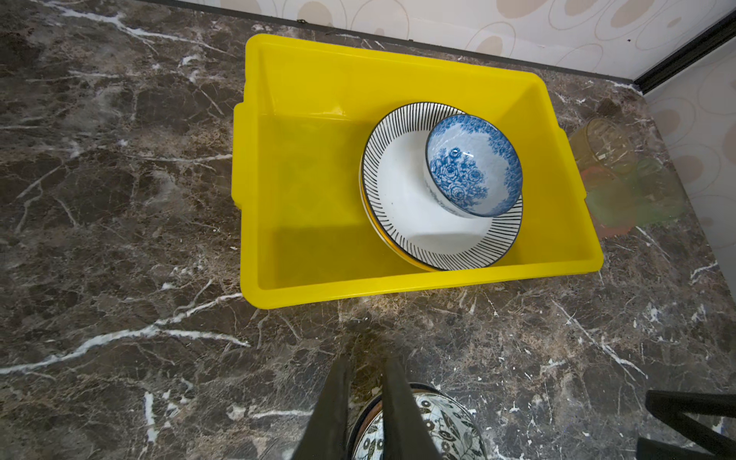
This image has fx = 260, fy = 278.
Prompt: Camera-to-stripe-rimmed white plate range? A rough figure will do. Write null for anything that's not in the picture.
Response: about 0.32 metres

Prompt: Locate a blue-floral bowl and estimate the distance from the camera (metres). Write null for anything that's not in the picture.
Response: x=473, y=171, 0.33 metres

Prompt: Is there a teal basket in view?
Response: no

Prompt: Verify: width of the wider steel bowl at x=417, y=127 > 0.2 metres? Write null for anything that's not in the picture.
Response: null

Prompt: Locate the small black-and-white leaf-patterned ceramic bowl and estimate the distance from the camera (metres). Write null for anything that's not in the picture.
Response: x=438, y=430, 0.23 metres

